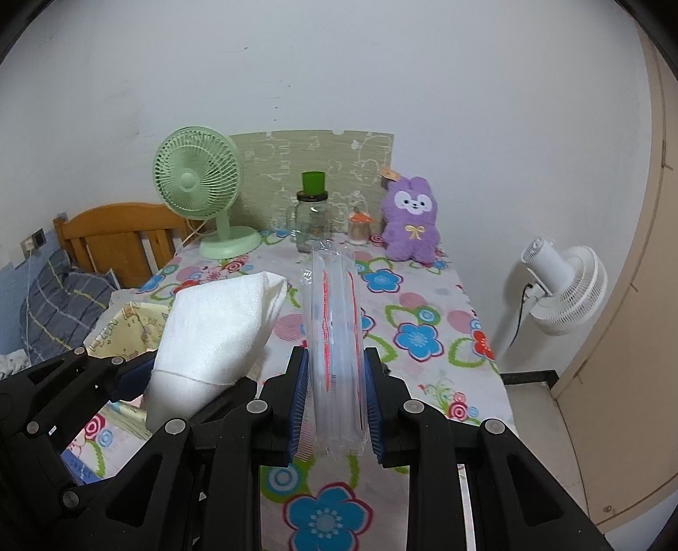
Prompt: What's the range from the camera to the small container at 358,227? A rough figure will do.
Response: approx. 657 millimetres

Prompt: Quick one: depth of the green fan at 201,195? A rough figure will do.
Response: approx. 491 millimetres

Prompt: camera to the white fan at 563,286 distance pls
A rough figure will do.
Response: approx. 546 millimetres

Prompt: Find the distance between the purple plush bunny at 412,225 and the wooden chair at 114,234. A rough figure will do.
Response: approx. 1047 millimetres

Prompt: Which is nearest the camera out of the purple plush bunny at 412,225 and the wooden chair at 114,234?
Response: the purple plush bunny

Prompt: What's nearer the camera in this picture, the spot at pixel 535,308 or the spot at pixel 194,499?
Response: the spot at pixel 194,499

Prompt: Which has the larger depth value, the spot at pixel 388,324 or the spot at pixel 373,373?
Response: the spot at pixel 388,324

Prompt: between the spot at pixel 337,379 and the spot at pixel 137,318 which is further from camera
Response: the spot at pixel 137,318

